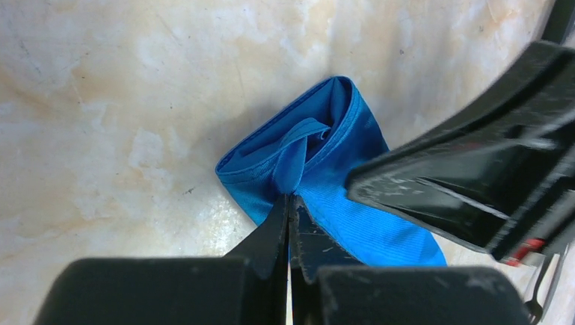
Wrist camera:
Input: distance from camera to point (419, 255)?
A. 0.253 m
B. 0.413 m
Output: A
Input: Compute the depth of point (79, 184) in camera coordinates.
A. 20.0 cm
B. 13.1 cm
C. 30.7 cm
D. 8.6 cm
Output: B
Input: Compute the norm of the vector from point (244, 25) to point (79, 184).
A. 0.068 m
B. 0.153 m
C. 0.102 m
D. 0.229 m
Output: C
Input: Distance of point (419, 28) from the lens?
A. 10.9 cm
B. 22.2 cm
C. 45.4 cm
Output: B
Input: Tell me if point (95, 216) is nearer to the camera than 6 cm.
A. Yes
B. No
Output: B
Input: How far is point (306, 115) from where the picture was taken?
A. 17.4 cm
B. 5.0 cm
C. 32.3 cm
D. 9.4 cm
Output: A
